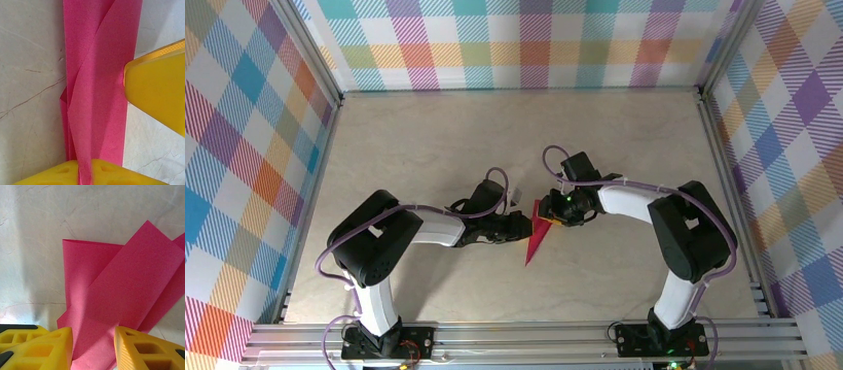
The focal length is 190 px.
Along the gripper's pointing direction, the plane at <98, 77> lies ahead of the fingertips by 2.5 centimeters.
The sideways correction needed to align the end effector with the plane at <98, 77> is 0.7 centimeters right.
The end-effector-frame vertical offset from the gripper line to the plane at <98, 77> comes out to 3.8 centimeters up.
